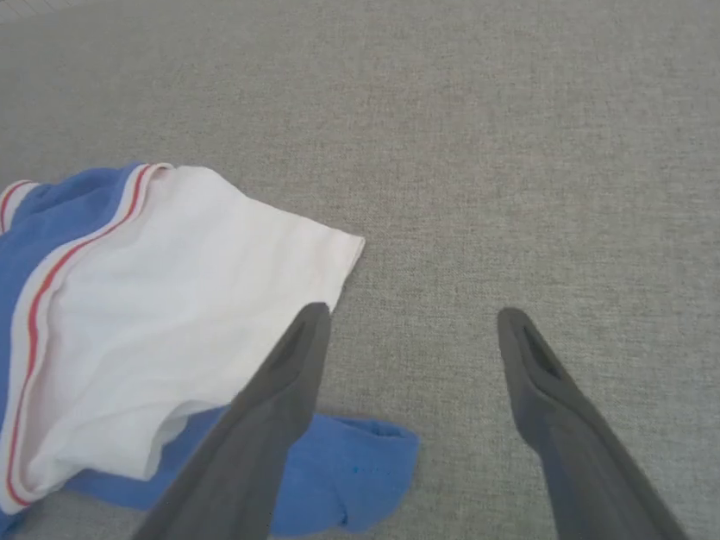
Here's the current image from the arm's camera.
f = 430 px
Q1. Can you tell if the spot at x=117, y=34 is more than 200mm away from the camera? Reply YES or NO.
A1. YES

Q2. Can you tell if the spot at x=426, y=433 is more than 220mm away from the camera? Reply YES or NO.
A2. NO

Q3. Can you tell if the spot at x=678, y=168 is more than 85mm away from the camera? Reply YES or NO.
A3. YES

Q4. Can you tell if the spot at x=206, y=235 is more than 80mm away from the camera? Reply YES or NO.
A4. YES

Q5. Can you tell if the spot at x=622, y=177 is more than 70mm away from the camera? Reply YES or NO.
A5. YES

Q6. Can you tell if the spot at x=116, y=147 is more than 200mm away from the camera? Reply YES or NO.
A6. YES

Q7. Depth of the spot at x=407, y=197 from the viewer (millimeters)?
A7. 185mm

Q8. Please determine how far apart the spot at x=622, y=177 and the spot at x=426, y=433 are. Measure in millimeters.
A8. 126mm

